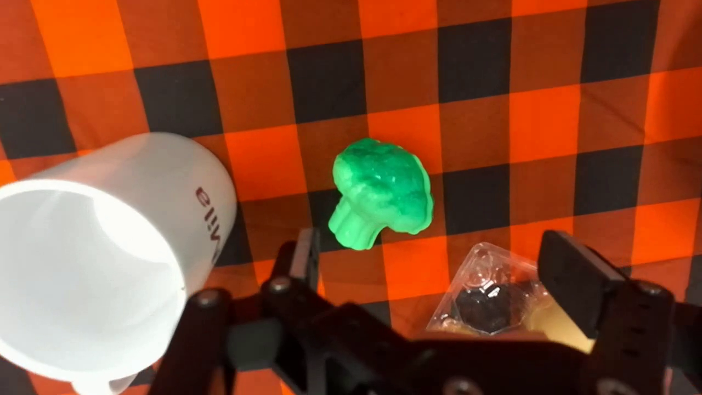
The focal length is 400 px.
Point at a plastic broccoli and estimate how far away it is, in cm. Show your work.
Position in the image: (381, 179)
Edge pixels: (340, 192), (432, 199)
Size in pixels = sqrt((432 - 340)^2 + (199 - 192)^2) = 92 px
Real size: about 4.6 cm
Distance from the camera = focal length * real size / size in pixels = 400 * 4.6 / 92 = 20.0 cm
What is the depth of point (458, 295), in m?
0.254
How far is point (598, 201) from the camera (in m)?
0.249
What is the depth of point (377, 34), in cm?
21.2
